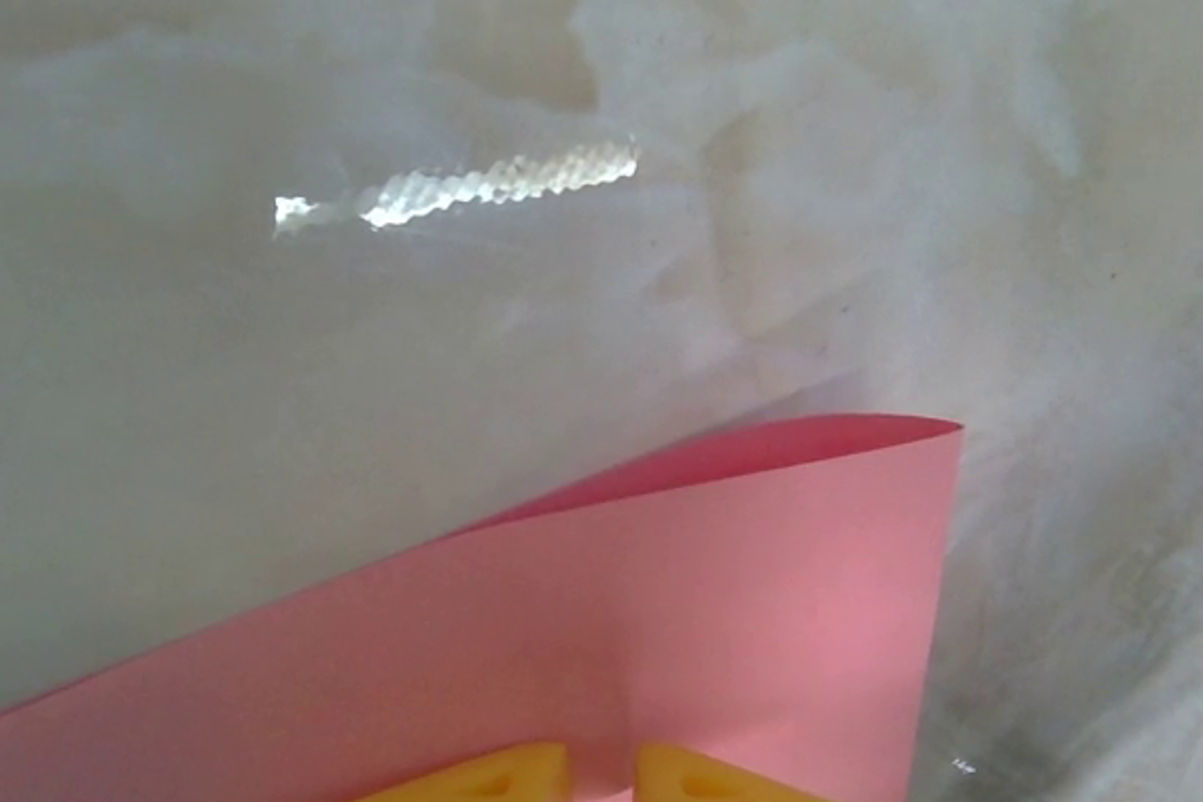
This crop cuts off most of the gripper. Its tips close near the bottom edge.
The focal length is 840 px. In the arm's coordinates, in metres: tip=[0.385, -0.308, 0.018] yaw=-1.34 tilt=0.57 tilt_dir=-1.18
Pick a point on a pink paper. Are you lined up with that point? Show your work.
Pink paper: pixel (722, 597)
Going straight down, the gripper lands at: (596, 780)
Gap right in the picture ≈ 0.015 m
Gap up in the picture ≈ 0.020 m
Picture right, in the arm's axes = (cos(yaw), sin(yaw)) = (cos(-1.34), sin(-1.34)) = (0.229, -0.973)
Picture up, in the arm's axes = (-sin(yaw), cos(yaw)) = (0.973, 0.229)
Move = gap right * picture right + gap up * picture up = 0.015 * (0.229, -0.973) + 0.020 * (0.973, 0.229) = (0.023, -0.010) m
New position = tip + move = (0.385, -0.308) + (0.023, -0.010) = (0.408, -0.318) m
Distance to move = sqrt(0.023^2 + (-0.010)^2) = 0.025 m
Lined up (within 0.02 m)? 0.025 >= 0.02, so no
